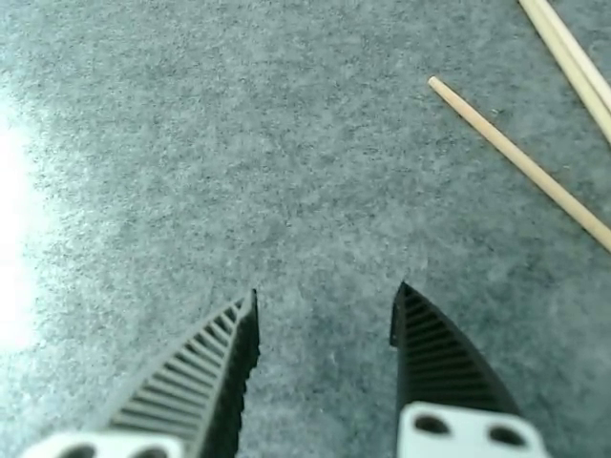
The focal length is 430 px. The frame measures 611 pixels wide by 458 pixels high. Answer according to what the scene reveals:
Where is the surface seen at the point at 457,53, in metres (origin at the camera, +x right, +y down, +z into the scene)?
(0.069, -0.079, 0.193)

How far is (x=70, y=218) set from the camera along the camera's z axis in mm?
188

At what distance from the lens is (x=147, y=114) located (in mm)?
205

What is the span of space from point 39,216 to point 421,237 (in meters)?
0.163

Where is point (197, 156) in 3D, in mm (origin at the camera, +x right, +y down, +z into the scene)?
(-47, -33, 191)

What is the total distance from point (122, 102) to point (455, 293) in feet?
0.574

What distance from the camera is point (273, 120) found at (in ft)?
0.635

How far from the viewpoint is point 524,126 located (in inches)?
6.85

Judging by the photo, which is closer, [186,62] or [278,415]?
[278,415]

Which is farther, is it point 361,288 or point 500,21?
point 500,21

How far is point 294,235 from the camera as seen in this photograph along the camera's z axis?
170 millimetres

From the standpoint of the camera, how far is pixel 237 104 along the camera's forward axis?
0.200 meters

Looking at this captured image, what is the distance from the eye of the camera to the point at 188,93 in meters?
0.207

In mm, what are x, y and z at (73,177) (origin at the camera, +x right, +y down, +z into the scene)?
(-104, -24, 196)

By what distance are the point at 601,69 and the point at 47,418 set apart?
25.6cm

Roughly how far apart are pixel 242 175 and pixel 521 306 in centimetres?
11.8

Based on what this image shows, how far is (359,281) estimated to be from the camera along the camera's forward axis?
15.9 centimetres

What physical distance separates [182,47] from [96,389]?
16.4 centimetres

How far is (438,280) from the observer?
15.5 cm

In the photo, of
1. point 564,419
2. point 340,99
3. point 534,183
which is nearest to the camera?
point 564,419

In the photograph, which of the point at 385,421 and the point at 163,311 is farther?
the point at 163,311

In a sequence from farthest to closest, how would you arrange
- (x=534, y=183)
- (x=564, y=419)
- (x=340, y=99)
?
(x=340, y=99) > (x=534, y=183) > (x=564, y=419)

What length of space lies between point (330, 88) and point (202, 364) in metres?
0.142
